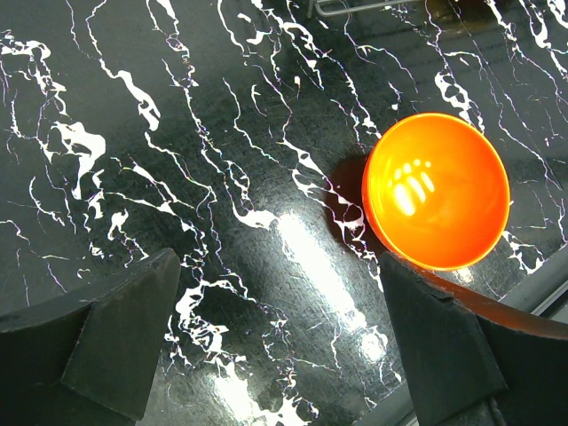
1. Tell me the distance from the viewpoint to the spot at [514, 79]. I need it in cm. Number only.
33.5
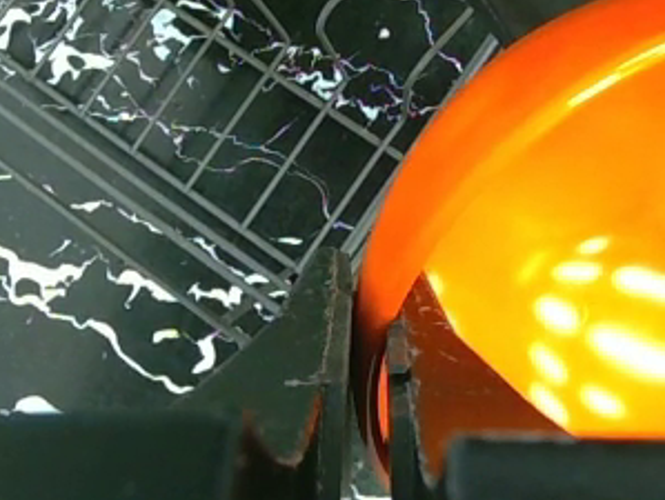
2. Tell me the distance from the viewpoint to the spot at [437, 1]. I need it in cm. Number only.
38.2
